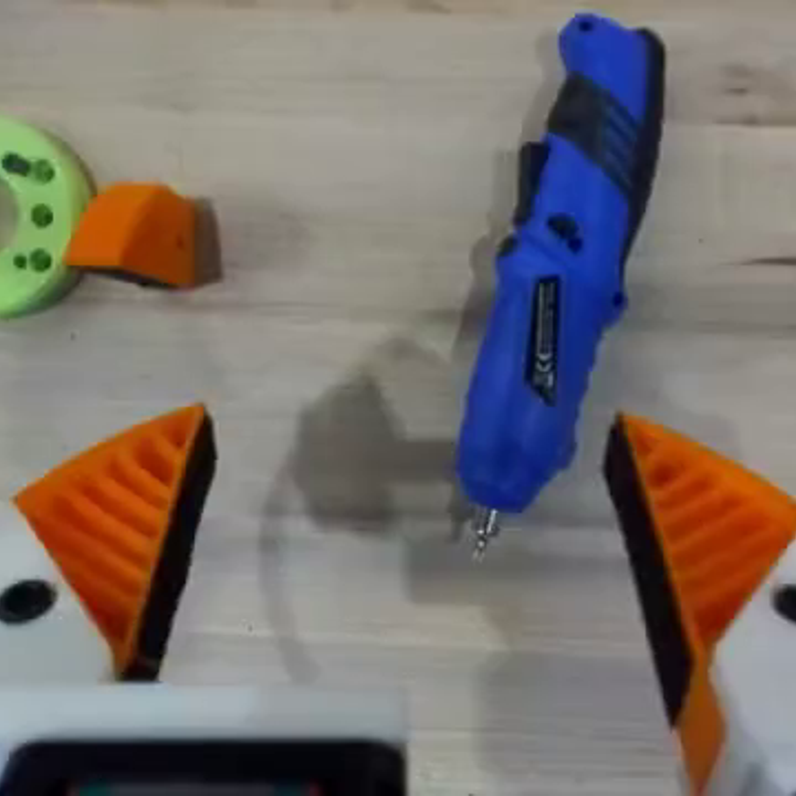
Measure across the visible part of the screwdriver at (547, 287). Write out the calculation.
True size: about 5.4 cm
Endpoints: (499, 277), (624, 305)
Size in pixels = sqrt((624 - 499)^2 + (305 - 277)^2) = 128 px
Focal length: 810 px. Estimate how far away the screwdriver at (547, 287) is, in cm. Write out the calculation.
Depth = focal length * true size / size in pixels = 810 * 5.4 / 128 = 34.2 cm
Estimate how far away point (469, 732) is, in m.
0.365
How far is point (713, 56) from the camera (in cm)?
35.1
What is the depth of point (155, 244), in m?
0.309
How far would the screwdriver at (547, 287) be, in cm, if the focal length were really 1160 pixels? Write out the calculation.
Depth = focal length * true size / size in pixels = 1160 * 5.4 / 128 = 48.9 cm
